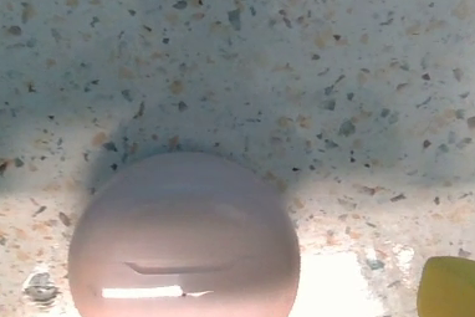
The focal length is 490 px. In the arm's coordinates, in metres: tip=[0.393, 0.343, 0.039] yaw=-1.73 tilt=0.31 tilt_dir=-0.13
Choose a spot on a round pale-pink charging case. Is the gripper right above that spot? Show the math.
Round pale-pink charging case: pixel (184, 265)
Spot straight below the gripper: (203, 266)
Offset right in the picture ≈ -0.003 m
Offset up in the picture ≈ 0.001 m
Picture right, in the arm's axes = (cos(yaw), sin(yaw)) = (cos(-1.73), sin(-1.73)) = (-0.159, -0.987)
Picture up, in the arm's axes = (-sin(yaw), cos(yaw)) = (0.987, -0.159)
Move = offset right × picture right + offset up × picture up = -0.003 × (-0.159, -0.987) + 0.001 × (0.987, -0.159) = (0.001, 0.003) m
New position = tip + move = (0.393, 0.343) + (0.001, 0.003) = (0.394, 0.346) m
Length of the move = √(0.001² + 0.003²) = 0.003 m
Lined up (within 0.02 m)? 0.003 < 0.02, so yes
